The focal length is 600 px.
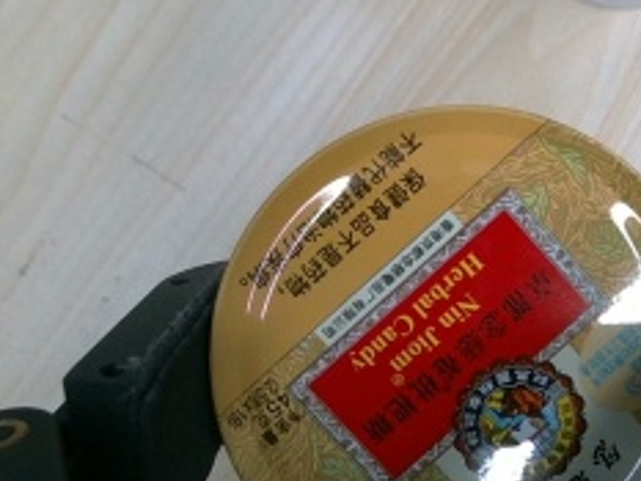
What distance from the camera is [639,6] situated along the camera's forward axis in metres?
0.185

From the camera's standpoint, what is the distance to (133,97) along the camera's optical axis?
7.76 inches

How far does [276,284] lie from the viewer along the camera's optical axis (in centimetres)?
7.8

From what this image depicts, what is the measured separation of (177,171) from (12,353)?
0.075 metres

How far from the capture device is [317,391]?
76mm

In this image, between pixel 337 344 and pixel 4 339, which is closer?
pixel 337 344

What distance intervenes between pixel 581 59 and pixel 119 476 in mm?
180

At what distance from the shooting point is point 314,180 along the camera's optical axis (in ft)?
0.254

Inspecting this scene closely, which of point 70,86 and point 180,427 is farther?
point 70,86

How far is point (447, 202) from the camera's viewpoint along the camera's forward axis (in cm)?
7.4

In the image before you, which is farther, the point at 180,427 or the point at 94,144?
the point at 94,144

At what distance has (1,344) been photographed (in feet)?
0.636

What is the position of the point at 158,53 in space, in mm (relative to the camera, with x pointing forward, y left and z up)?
(198, 50, 59)

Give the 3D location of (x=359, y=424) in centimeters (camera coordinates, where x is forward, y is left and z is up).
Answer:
(7.5, -0.5, -2.4)

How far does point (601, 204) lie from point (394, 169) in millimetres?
27

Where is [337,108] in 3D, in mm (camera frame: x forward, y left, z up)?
(191, -6, 42)

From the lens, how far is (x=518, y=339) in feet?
0.238

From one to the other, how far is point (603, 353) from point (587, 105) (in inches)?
5.34

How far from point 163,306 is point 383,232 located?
0.032 m

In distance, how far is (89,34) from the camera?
0.657ft
